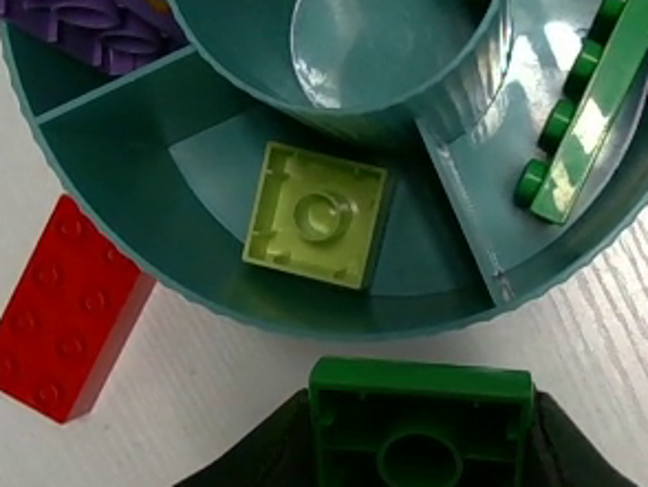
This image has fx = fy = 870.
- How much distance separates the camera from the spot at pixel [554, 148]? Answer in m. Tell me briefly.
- About 0.22 meters.
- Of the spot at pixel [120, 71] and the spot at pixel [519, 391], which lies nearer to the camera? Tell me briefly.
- The spot at pixel [519, 391] is the nearer one.
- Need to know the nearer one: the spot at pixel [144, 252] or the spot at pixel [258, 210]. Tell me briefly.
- The closer one is the spot at pixel [144, 252].
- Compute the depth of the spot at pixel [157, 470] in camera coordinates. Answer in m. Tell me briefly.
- It's roughly 0.29 meters from the lens.
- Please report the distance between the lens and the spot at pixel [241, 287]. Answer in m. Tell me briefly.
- About 0.21 meters from the camera.
